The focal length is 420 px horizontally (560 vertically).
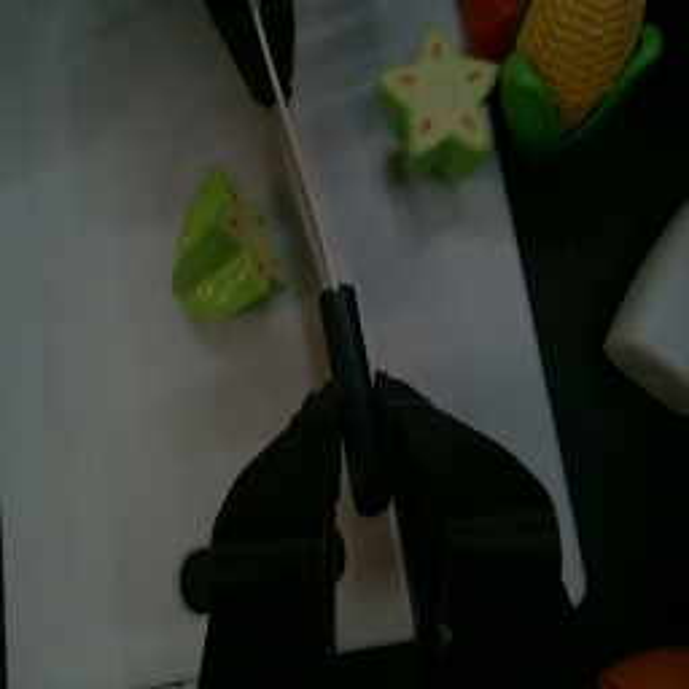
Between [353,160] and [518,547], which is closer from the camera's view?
[518,547]

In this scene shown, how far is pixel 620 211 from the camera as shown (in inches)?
7.39

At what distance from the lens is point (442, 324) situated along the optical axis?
7.53 inches

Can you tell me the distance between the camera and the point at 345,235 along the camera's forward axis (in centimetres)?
20.5

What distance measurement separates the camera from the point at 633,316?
16.4 centimetres

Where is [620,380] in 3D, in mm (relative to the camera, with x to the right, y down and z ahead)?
(118, 11, 178)

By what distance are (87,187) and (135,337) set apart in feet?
0.246

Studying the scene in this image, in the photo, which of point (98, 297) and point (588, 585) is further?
point (98, 297)

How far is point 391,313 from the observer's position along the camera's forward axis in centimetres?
19.6

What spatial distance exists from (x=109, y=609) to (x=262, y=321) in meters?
0.126

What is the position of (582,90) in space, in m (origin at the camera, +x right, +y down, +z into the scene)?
(0.086, -0.069, 0.150)

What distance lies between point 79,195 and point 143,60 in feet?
0.222

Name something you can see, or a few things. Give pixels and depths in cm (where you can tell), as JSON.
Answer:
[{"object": "blade", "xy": [292, 165]}, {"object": "star slice", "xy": [440, 106], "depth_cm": 17.0}]

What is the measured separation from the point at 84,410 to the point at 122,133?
0.380 feet

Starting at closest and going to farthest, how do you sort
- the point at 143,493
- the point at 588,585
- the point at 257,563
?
1. the point at 257,563
2. the point at 588,585
3. the point at 143,493

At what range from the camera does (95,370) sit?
218 millimetres

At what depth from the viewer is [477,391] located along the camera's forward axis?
184 mm

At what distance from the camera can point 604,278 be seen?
185 mm
